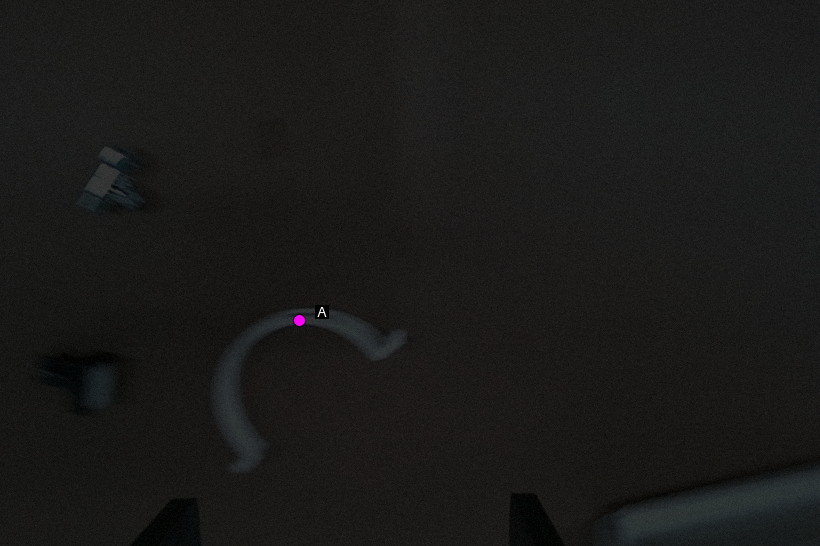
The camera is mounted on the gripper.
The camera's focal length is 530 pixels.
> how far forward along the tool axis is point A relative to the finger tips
Around 29.3 centimetres to go.
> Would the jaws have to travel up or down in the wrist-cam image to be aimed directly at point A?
Direction: up.
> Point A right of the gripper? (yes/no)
no
